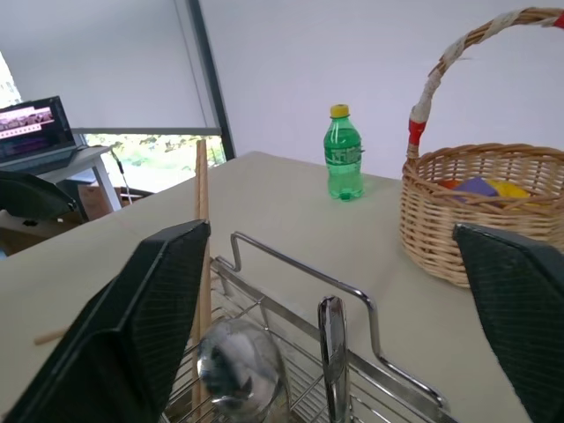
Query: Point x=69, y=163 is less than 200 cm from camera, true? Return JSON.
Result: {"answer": true}
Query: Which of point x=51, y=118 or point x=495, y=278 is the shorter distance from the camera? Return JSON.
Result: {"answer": "point x=495, y=278"}
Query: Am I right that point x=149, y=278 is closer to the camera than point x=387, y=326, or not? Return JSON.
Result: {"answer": true}
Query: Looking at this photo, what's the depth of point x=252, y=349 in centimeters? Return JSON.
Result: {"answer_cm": 15.9}
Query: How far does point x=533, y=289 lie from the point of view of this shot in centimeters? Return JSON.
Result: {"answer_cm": 6.9}
